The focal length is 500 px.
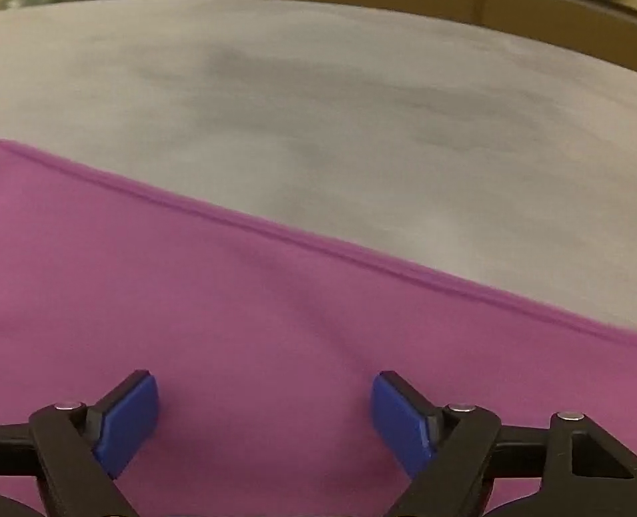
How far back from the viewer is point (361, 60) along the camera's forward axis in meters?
0.464

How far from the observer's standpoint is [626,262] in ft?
0.946

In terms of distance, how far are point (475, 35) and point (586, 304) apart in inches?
16.53

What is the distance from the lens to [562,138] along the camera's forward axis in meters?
0.391

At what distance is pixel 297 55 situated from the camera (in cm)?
46.4

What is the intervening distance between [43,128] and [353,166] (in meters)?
0.258

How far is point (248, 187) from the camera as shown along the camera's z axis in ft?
1.016

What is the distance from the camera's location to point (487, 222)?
30.3cm

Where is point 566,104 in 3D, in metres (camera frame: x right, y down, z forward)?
(0.253, -0.156, 0.441)

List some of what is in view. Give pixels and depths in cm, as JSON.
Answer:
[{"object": "desk", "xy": [323, 106], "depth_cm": 38.9}]

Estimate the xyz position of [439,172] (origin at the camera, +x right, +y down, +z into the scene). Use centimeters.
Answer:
(8.4, -6.0, 33.5)

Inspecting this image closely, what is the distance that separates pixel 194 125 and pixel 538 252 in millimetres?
260

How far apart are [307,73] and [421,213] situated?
0.678ft

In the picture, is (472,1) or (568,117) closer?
(568,117)

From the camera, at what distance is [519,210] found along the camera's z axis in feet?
1.031

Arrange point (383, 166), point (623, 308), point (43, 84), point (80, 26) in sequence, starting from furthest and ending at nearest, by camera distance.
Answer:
point (80, 26)
point (43, 84)
point (383, 166)
point (623, 308)

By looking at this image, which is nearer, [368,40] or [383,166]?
[383,166]

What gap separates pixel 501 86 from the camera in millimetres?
450
